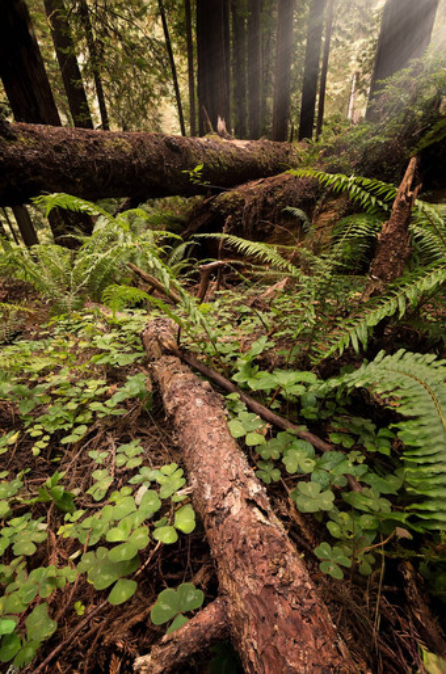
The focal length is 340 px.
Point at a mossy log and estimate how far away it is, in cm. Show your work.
Location: (260, 210)
Opposite edges: (189, 220), (316, 199)
Span in the image = √((316 - 189)² + (220 - 199)²) = 129 px
Physical span ≈ 129.2 cm
Distance from the camera = focal length × physical span / span in the image = 340 × 129.2 / 129 = 340.5 cm
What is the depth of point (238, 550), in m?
0.825
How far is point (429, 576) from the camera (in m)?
0.853
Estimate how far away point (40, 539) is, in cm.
105.0
